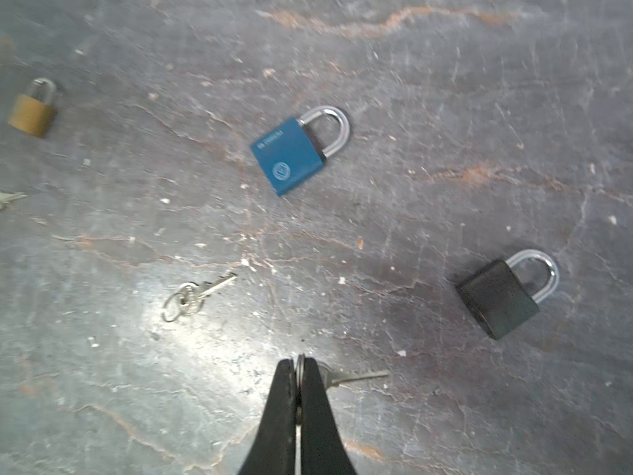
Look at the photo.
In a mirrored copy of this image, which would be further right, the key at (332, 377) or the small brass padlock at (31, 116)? the small brass padlock
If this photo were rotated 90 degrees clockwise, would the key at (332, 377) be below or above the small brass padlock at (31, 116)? below
